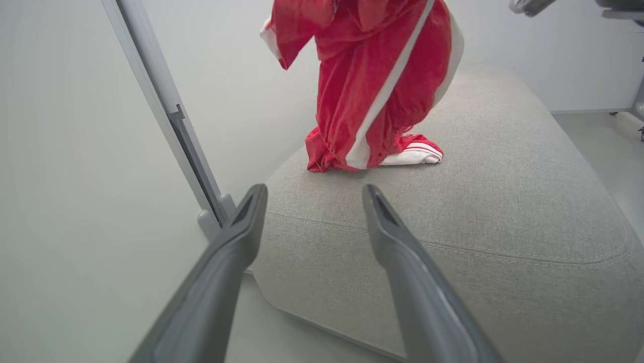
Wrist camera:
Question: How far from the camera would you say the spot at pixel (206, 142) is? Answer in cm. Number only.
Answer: 65.4

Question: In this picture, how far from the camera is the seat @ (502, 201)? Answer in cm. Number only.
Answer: 29.3

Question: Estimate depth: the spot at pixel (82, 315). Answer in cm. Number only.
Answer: 41.9

